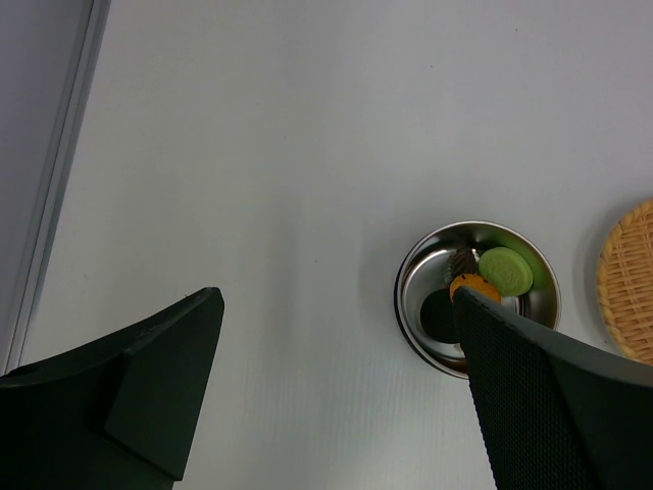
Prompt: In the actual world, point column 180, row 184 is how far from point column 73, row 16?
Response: 28.9 cm.

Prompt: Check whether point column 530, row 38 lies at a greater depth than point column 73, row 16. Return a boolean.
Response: False

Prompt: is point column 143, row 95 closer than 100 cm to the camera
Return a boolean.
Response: True

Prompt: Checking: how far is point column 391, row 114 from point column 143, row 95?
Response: 27.1 cm.

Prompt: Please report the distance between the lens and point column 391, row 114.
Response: 40.0 cm.

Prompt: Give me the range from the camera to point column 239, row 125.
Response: 41.3 cm.

